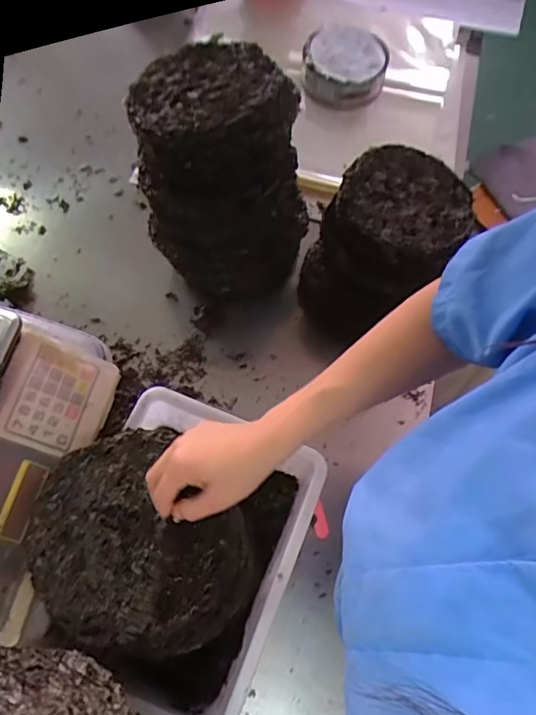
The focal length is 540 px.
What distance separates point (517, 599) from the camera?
23.6 centimetres

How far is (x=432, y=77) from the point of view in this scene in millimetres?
1147

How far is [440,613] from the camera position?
0.257 m

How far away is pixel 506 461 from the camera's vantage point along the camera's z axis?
26.6cm

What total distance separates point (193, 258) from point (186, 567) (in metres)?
0.453

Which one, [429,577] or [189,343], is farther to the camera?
[189,343]

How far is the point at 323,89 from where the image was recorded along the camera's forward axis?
1.066 metres

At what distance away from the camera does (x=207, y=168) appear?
677mm

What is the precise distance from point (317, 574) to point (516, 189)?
108.9 centimetres

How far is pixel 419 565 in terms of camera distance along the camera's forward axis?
0.279m

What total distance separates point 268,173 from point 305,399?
0.357 m

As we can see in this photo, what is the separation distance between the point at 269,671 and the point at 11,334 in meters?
0.552

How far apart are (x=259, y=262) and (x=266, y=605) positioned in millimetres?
493

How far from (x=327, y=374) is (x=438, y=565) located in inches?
8.79

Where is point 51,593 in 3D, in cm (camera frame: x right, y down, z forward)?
(-20.7, 22.6, 51.4)

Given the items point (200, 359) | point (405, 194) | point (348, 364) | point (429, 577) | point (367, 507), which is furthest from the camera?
point (200, 359)

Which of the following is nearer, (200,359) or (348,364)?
(348,364)

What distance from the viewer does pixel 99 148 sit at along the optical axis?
1062 mm

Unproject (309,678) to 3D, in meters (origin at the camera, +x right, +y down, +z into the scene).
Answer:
(0.057, 0.436, 0.730)

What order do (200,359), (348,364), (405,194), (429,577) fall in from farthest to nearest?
(200,359) > (405,194) > (348,364) > (429,577)

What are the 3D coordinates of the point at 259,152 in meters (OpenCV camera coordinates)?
(-0.011, -0.254, 0.667)

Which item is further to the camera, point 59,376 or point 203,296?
point 203,296

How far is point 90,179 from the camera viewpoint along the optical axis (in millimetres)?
1043
